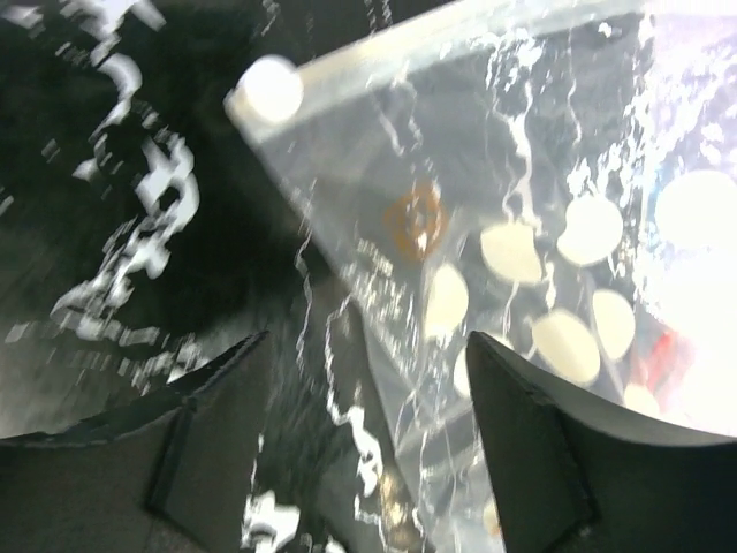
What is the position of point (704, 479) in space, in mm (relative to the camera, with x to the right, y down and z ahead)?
(34, 21, 46)

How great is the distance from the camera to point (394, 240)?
18.8 centimetres

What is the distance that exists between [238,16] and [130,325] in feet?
0.337

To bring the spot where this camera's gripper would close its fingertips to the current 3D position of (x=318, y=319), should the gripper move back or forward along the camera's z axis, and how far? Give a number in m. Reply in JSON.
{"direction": "forward", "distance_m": 0.031}

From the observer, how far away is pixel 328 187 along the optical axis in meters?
0.167

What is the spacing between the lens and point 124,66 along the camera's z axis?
125 mm

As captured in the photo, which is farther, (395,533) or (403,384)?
(395,533)

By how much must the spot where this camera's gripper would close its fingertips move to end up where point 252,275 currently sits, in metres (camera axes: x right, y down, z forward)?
(-0.041, -0.021, 0.013)

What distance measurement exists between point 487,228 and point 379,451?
0.119m

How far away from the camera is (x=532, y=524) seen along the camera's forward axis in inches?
3.45

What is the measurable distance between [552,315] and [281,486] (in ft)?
0.539

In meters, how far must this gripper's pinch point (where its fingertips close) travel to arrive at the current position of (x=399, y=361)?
0.062

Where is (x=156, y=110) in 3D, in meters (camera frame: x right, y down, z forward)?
(-0.064, -0.051, 0.132)

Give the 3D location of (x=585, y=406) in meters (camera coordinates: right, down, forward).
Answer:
(0.040, 0.023, 0.084)

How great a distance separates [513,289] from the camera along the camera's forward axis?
0.765 feet

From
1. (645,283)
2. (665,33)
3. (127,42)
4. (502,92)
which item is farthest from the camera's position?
(645,283)

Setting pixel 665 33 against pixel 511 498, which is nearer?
pixel 511 498

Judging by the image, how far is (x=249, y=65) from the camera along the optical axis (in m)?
0.141

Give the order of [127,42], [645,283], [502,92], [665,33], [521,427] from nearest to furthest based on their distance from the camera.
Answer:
[521,427], [127,42], [502,92], [665,33], [645,283]

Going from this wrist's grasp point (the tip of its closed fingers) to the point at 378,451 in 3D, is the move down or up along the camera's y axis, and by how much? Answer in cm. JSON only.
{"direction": "down", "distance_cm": 6.3}

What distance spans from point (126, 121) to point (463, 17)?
12.8cm

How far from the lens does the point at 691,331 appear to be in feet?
0.934

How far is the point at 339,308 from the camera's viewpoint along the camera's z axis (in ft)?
0.603

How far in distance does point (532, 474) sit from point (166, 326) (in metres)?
0.122

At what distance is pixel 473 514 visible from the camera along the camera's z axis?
24.8cm

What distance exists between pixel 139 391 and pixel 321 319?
6.9cm

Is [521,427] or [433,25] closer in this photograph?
[521,427]
